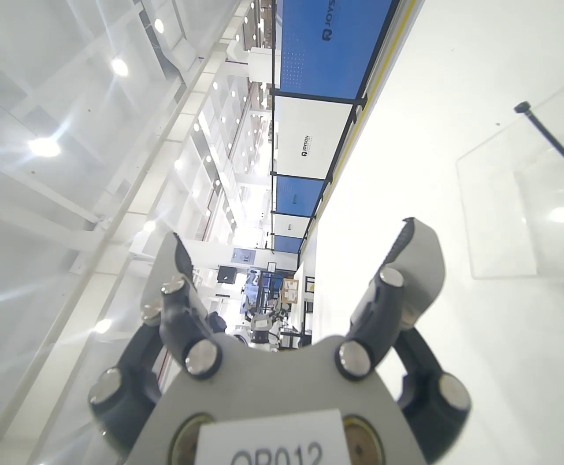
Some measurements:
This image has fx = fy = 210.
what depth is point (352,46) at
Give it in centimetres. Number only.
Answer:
182.8
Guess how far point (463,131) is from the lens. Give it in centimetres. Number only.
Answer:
20.3
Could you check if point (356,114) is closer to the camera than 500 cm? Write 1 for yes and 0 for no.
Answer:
1
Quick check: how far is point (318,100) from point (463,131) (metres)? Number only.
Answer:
2.468
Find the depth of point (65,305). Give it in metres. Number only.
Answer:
3.266
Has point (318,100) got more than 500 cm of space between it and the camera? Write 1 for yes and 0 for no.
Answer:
0
